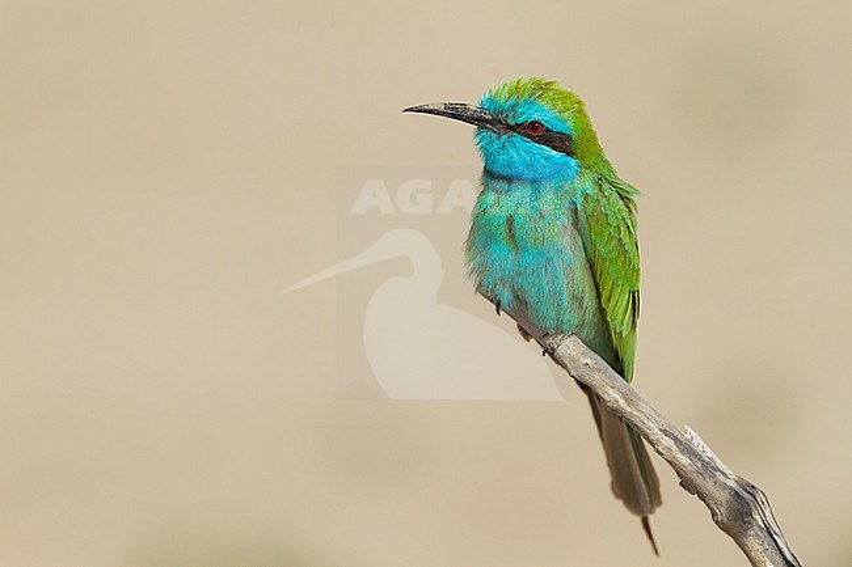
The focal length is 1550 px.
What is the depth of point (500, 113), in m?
0.514
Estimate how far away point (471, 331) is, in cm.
65.8
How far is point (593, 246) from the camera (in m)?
0.516
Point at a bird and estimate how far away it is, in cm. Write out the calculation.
Location: (561, 245)
Edges: (506, 80), (656, 551)
Span in pixels = √((656 - 506)² + (551 - 80)²) = 494 px
True span ≈ 16.5 cm
Depth = focal length · true span / span in pixels = 1550 · 16.5 / 494 = 51.8 cm
